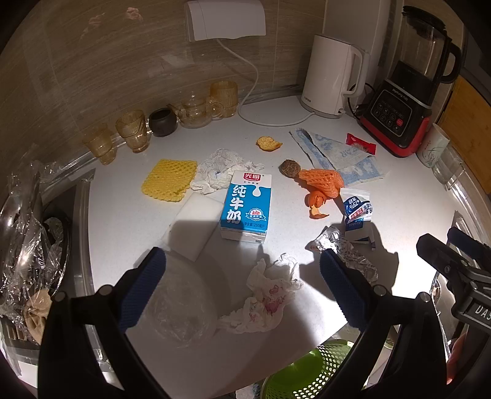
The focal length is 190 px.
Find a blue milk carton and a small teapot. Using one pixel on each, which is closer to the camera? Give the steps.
Blue milk carton: at (247, 205), depth ≈ 26.5 cm
Small teapot: at (196, 109), depth ≈ 41.5 cm
Depths: 26.5 < 41.5
Closer to the camera: blue milk carton
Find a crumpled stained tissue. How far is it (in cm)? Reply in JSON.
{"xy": [264, 299], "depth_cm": 21.7}
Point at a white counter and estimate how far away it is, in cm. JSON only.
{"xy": [122, 221], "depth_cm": 29.6}
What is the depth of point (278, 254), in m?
0.266
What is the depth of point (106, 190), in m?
0.338
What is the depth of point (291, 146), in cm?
40.5
